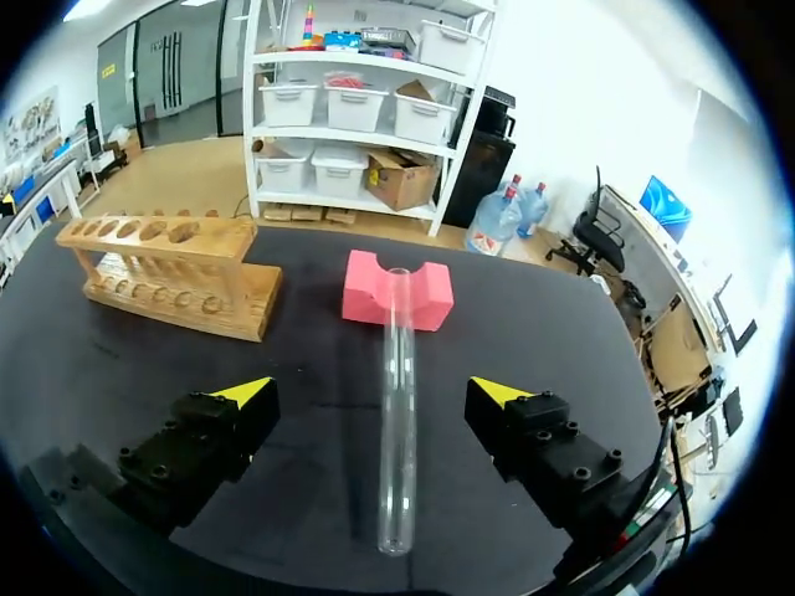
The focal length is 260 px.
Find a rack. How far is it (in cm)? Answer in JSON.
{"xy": [168, 267], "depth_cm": 15.8}
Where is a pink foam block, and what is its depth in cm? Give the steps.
Pixel: (367, 292)
Endpoints: (345, 284), (453, 299)
Size in the image = sqrt((453 - 345)^2 + (299 - 284)^2) = 109 px
Actual size: about 8.0 cm
Depth = focal length * actual size / size in the image = 260 * 8.0 / 109 = 19.1 cm
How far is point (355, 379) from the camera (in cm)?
17.6
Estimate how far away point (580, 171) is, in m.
1.54
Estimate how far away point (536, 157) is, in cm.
155.8
